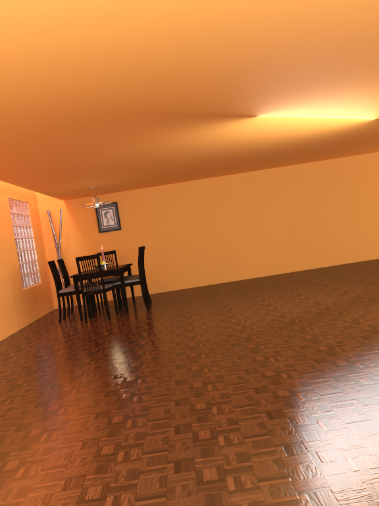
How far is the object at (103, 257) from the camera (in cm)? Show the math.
Edges: (101, 245), (105, 269)
True size ≈ 32.2 cm
Size in pixels = √((105 - 101)² + (269 - 245)²) = 24 px
Focal length ≈ 580 px
Distance from the camera = focal length · true size / size in pixels = 580 · 32.2 / 24 = 778.2 cm
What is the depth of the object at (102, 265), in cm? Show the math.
Edges: (89, 260), (116, 263)
True size ≈ 36.3 cm
Size in pixels = √((116 - 89)² + (263 - 260)²) = 27 px
Distance from the camera = focal length · true size / size in pixels = 580 · 36.3 / 27 = 779.8 cm
